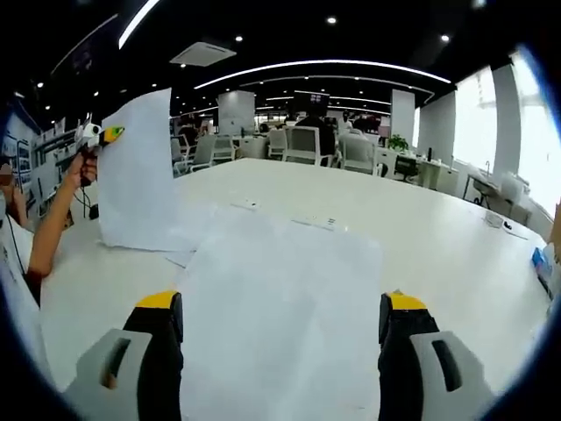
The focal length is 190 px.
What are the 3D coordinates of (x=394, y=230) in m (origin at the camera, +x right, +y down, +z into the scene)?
(0.252, 0.038, 0.356)

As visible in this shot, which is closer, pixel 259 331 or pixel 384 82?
pixel 259 331

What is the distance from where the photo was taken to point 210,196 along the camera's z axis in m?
0.521

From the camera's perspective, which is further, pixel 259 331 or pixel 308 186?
pixel 308 186

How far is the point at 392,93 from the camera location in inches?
148.85

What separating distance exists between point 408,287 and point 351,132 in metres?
2.314

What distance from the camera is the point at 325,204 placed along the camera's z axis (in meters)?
0.475

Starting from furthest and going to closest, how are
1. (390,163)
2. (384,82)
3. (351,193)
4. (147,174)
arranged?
(384,82)
(390,163)
(351,193)
(147,174)

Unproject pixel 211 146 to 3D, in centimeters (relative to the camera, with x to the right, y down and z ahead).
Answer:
(-88.9, -84.9, 214.3)

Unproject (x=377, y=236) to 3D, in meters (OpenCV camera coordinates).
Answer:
(0.196, 0.047, 0.338)

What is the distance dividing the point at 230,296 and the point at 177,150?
133.56 inches

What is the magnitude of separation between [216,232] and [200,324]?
202 millimetres

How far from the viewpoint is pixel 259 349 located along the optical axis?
0.484 ft

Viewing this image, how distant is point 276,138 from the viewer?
11.423 feet

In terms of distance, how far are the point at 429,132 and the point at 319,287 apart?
6.326 m

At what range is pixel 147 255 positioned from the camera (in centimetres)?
26.5

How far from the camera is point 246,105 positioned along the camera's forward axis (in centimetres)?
518.9

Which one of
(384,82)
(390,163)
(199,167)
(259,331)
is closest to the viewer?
(259,331)

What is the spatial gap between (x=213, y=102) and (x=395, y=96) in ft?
18.521

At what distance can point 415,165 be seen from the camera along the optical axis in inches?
102.28

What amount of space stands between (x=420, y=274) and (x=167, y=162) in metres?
0.441

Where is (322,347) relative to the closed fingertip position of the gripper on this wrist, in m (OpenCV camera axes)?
(0.031, 0.082, 0.021)

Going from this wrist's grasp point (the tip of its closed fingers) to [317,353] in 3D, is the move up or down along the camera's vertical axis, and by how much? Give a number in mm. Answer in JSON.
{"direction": "down", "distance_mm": 85}

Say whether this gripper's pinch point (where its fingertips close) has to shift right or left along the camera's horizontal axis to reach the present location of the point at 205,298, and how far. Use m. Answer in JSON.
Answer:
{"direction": "left", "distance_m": 0.107}

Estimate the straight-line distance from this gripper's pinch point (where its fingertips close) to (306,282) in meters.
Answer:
0.117

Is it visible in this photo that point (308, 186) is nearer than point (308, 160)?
Yes

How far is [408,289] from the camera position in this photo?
8.05 inches
